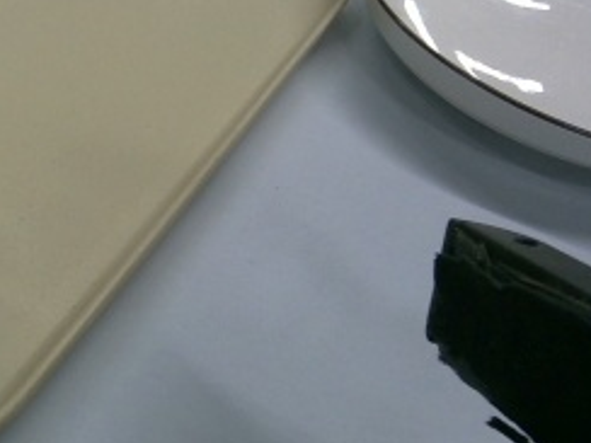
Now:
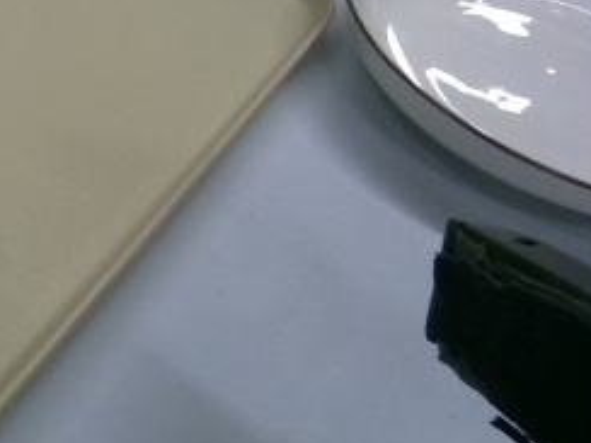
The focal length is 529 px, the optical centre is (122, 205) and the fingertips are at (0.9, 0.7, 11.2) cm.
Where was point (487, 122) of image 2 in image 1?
[510, 92]
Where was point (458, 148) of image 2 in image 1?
[484, 115]
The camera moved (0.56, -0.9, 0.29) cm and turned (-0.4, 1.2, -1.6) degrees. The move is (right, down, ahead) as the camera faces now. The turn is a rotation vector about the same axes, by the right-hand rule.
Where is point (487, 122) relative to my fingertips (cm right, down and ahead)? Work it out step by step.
Match in image 1: (510, 92)
Lens distortion: small
Corrected for the turn = (510, 92) rotated by (0.4, -1.2, 1.6) degrees = (497, 100)
Parallax in y = 100 - 122 = -22 px
Pixels from centre = 100 - 205 = -105 px
Depth = (focal length · move down - pixels from centre · move ahead) / parallax = (529 · (-0.9) - (-105) · 0.29) / (-22) = (-476.1 - (-30.45)) / (-22) = -445.65 / (-22) = 20.3 cm
Right of the camera ≈ 14.2 cm
Down from the camera ≈ -3.2 cm
From the fingertips = (right, down, depth) - fingertips = (14.2, -3.2, 20.3) - (0.9, 0.7, 11.2) = (13.3, -3.9, 9.1) cm
Would the fingertips close on that exact spot? no
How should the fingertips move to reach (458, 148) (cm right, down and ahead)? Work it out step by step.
Match in image 1: (484, 115)
Lens distortion: small
Corrected for the turn = (484, 115) rotated by (0.4, -1.2, 1.6) degrees = (471, 122)
Parallax in y = 122 - 148 = -26 px
Pixels from centre = 122 - 205 = -83 px
Depth = (focal length · move down - pixels from centre · move ahead) / parallax = (529 · (-0.9) - (-83) · 0.29) / (-26) = (-476.1 - (-24.07)) / (-26) = -452.03 / (-26) = 17.4 cm
Right of the camera ≈ 11.2 cm
Down from the camera ≈ -1.9 cm
From the fingertips = (right, down, depth) - fingertips = (11.2, -1.9, 17.4) - (0.9, 0.7, 11.2) = (10.3, -2.6, 6.2) cm
Would the fingertips close on that exact spot? no
